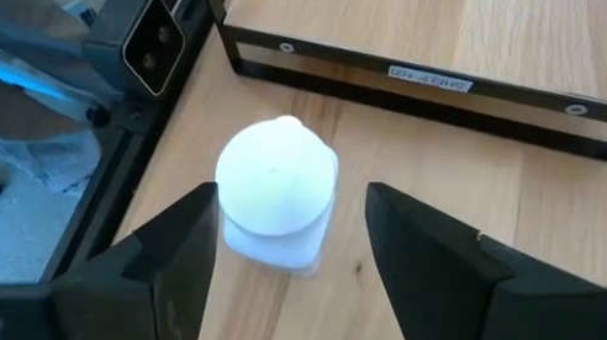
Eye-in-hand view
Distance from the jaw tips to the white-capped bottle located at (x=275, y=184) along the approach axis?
0.6 in
